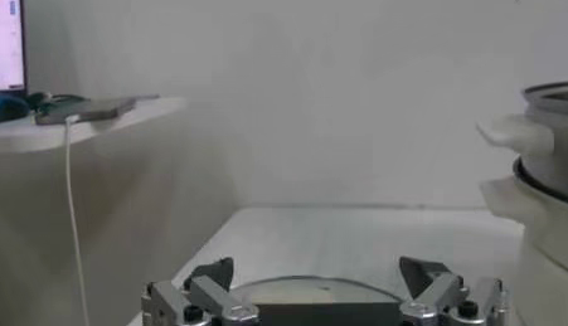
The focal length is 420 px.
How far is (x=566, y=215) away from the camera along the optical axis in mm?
297

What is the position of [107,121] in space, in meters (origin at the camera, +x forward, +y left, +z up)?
(0.440, 0.185, 0.044)

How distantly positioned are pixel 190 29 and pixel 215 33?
1.83 inches

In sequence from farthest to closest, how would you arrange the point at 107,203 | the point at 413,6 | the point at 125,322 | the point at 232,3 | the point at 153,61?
the point at 125,322, the point at 107,203, the point at 153,61, the point at 232,3, the point at 413,6

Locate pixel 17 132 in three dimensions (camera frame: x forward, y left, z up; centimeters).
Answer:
(38.1, 24.3, 2.7)

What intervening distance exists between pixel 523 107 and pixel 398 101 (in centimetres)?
19.0

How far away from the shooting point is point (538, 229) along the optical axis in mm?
327

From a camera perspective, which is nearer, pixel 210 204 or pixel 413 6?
pixel 413 6

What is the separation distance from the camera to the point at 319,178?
0.736m

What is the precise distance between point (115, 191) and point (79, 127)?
46.1cm

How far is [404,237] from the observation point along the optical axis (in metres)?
0.601

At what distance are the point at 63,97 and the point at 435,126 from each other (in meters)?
0.632

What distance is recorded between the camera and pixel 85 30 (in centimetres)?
76.6

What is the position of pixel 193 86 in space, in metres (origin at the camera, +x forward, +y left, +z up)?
(0.746, 0.162, 0.137)

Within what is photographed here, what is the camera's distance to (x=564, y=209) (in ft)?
0.960

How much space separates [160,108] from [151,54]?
0.690 ft

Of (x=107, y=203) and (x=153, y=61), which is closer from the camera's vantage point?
(x=153, y=61)

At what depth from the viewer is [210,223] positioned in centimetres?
80.9

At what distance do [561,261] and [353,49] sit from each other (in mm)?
452

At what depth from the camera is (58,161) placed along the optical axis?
0.855 metres

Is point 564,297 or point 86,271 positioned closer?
point 564,297

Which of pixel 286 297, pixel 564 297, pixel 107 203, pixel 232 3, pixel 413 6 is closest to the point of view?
pixel 564 297

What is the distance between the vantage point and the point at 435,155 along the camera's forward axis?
68.0 centimetres
